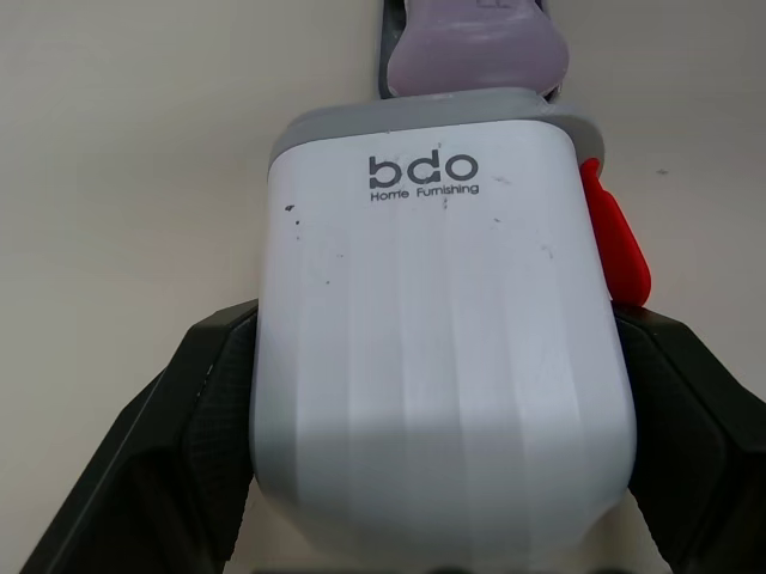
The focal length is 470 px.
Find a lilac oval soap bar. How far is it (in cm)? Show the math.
Position in the image: (459, 44)
Edge pixels: (396, 47), (566, 47)
Span in pixels = 566 - 396 = 170 px
Physical span: about 4.2 cm
Depth = focal length * physical span / span in pixels = 470 * 4.2 / 170 = 11.6 cm
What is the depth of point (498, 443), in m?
0.06
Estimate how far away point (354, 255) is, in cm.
7.9
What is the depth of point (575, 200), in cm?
8.2
